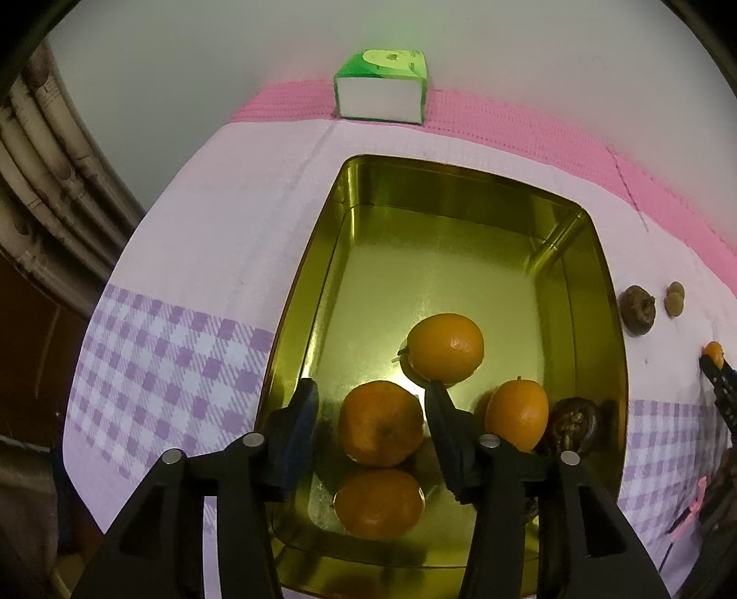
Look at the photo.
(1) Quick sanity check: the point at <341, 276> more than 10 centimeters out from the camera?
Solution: yep
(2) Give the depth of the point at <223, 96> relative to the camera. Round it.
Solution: about 35 centimeters
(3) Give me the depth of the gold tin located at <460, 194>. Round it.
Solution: about 17 centimeters
